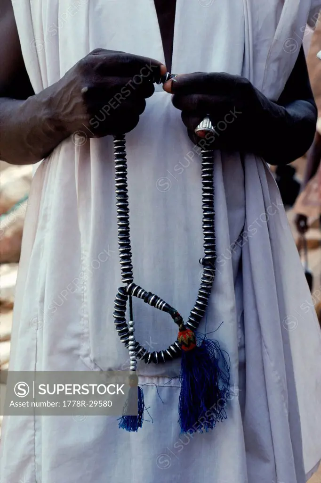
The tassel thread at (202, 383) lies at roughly 4.1 ft from the camera.
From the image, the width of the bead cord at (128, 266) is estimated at 0.5 ft.
